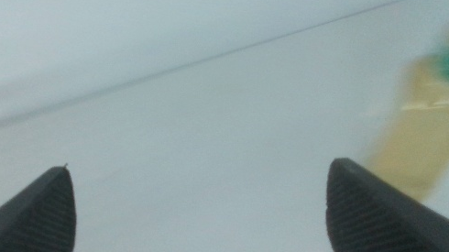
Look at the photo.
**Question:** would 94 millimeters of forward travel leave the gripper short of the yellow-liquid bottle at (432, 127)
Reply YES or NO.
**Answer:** YES

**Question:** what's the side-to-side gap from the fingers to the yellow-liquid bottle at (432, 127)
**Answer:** About 18.0 centimeters to the right, I think.

